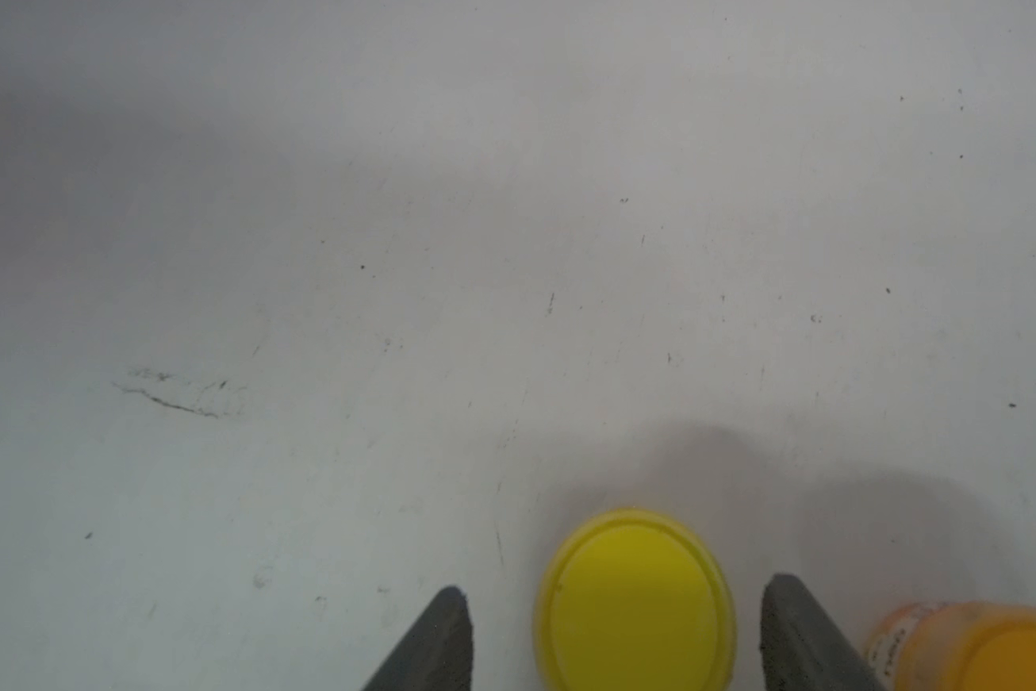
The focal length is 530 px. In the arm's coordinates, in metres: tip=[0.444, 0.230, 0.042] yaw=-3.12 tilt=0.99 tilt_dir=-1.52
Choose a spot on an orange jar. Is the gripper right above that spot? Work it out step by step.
Orange jar: pixel (1020, 683)
Spot straight below the gripper: (608, 612)
Error right in the image ≈ 0.068 m
Error up in the image ≈ -0.008 m
Image right, in the arm's axes = (cos(yaw), sin(yaw)) = (cos(-3.12), sin(-3.12)) = (-1.000, -0.022)
Image up, in the arm's axes = (-sin(yaw), cos(yaw)) = (0.022, -1.000)
Move = error right × image right + error up × image up = 0.068 × (-1.000, -0.022) + (-0.008) × (0.022, -1.000) = (-0.068, 0.007) m
New position = tip + move = (0.444, 0.230) + (-0.068, 0.007) = (0.376, 0.237) m
Length of the move = √((-0.068)² + 0.007²) = 0.068 m
Lined up (within 0.02 m)? 0.068 ≥ 0.02, so no
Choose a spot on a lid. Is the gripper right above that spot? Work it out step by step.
Lid: pixel (635, 624)
Spot straight below the gripper: (608, 612)
Error right in the image ≈ 0.005 m
Error up in the image ≈ -0.002 m
Image right, in the arm's axes = (cos(yaw), sin(yaw)) = (cos(-3.12), sin(-3.12)) = (-1.000, -0.022)
Image up, in the arm's axes = (-sin(yaw), cos(yaw)) = (0.022, -1.000)
Move = error right × image right + error up × image up = 0.005 × (-1.000, -0.022) + (-0.002) × (0.022, -1.000) = (-0.005, 0.002) m
New position = tip + move = (0.444, 0.230) + (-0.005, 0.002) = (0.439, 0.232) m
Length of the move = √((-0.005)² + 0.002²) = 0.005 m
Lined up (within 0.02 m)? 0.005 < 0.02, so yes
